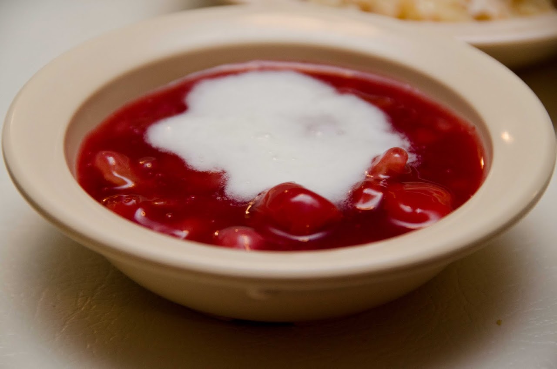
Query: What's the overall length of the cherry at (294, 210)?
Result: 0.8 in.
Query: How long is the glossy red sauce in actual size?
Result: 3.6 in.
Query: Sanity check: how long is the white whipped cream really?
Result: 2.5 in.
